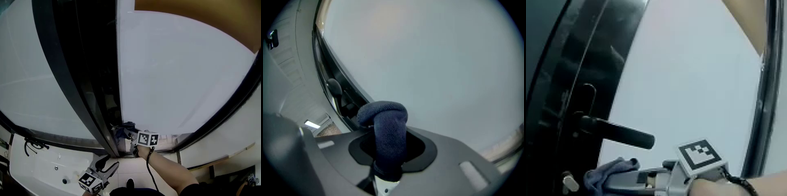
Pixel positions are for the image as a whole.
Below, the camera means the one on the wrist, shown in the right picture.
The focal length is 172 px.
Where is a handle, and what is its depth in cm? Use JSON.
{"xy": [614, 135], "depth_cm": 22.9}
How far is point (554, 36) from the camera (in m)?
0.17
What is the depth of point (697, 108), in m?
0.46
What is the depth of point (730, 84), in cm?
56.8
